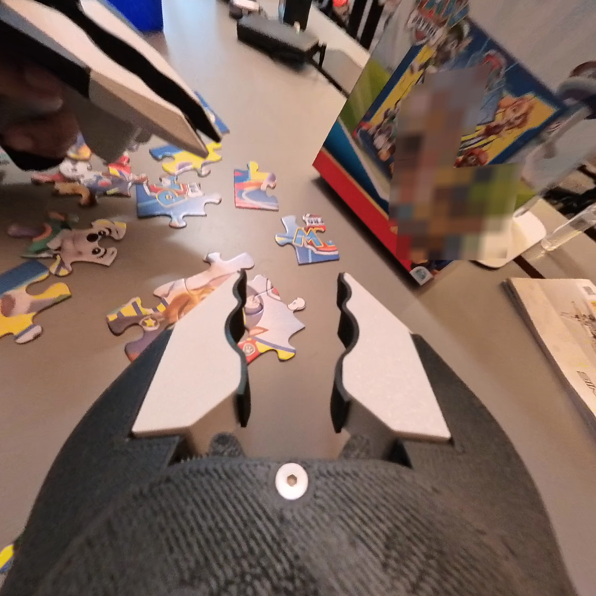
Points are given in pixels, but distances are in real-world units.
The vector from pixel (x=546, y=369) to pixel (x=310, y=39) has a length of 569 millimetres.
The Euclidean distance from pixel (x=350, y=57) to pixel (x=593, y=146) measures 530 millimetres.
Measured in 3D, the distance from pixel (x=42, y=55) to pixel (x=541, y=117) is 281 millimetres.
